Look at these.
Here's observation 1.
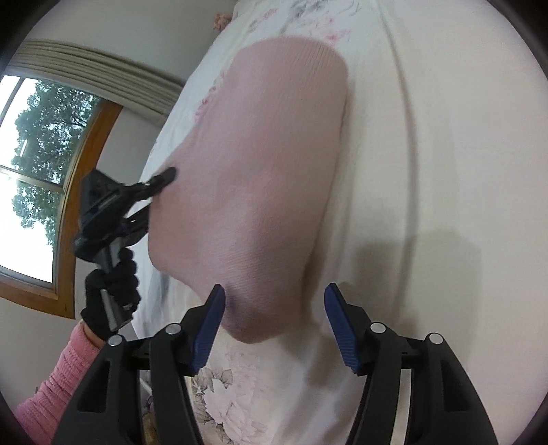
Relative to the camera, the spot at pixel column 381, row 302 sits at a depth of 114 mm.
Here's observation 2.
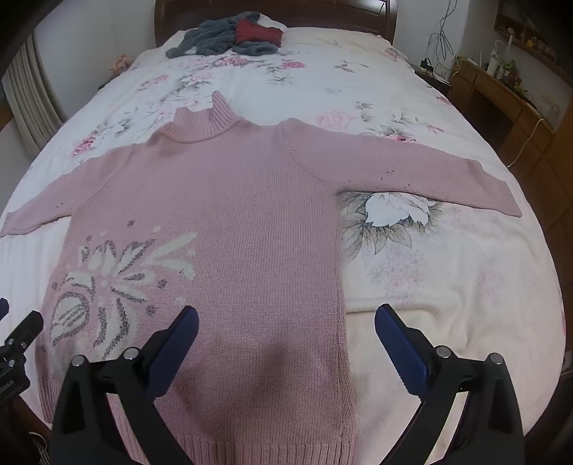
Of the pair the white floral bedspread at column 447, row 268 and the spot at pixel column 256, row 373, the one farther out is the white floral bedspread at column 447, row 268.
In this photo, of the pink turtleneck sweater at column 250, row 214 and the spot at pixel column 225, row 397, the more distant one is the pink turtleneck sweater at column 250, row 214.
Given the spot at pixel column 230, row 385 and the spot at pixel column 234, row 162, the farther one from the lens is the spot at pixel column 234, row 162.
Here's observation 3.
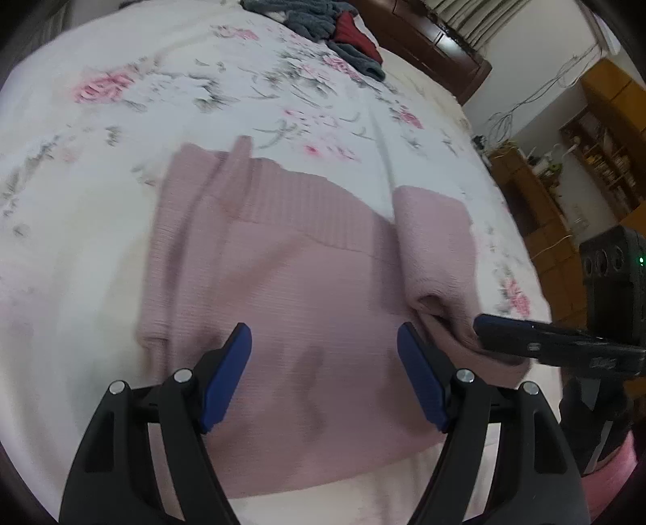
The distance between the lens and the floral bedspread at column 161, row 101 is 196 mm.
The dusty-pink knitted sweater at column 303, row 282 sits 193 mm from the camera.
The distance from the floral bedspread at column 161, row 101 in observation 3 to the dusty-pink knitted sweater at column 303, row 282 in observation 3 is 272 mm.
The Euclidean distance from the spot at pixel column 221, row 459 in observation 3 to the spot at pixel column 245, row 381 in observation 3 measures 54 mm.
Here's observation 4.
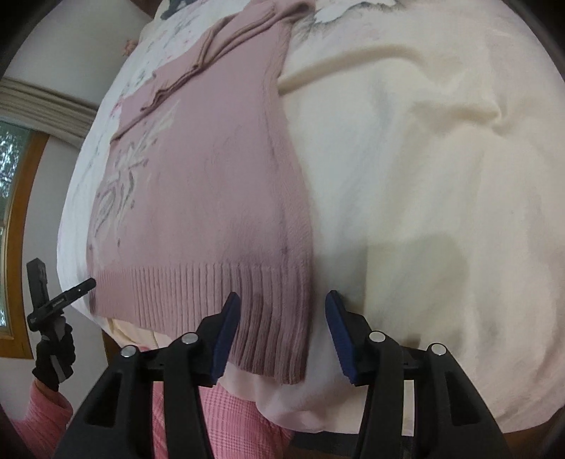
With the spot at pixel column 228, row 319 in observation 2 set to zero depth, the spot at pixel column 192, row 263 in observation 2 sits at 30 mm.
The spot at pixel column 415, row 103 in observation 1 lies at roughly 113 mm from the camera.
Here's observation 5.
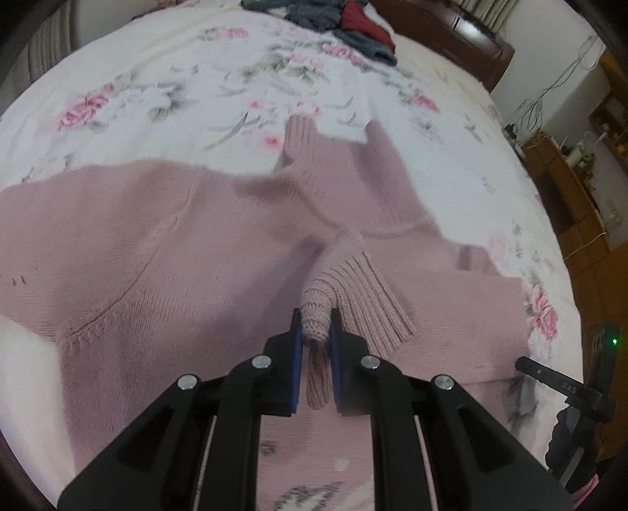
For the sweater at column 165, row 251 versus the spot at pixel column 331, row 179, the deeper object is the spot at pixel column 331, row 179.
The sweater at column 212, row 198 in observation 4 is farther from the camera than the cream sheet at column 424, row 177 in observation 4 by 73 mm.
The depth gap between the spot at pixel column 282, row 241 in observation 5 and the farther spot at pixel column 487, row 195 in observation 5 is 158 mm.
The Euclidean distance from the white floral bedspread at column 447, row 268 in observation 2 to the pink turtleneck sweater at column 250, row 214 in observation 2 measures 254 mm.
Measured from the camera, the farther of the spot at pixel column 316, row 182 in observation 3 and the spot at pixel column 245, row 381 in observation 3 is the spot at pixel column 316, row 182 in observation 3.
